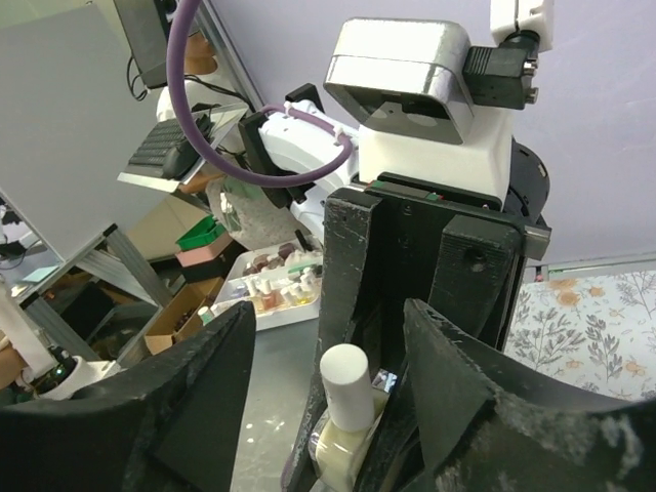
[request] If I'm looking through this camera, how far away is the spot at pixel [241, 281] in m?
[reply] I'd estimate 1.02 m.
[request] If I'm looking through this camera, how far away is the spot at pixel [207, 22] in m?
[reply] I'd estimate 0.69 m.
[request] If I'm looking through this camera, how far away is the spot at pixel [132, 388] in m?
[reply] I'd estimate 0.07 m.
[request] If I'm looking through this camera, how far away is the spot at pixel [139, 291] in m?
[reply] I'd estimate 2.44 m.
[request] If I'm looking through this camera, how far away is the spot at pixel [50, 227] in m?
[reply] I'd estimate 2.02 m.
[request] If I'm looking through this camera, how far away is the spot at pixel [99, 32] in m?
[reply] I'd estimate 2.28 m.
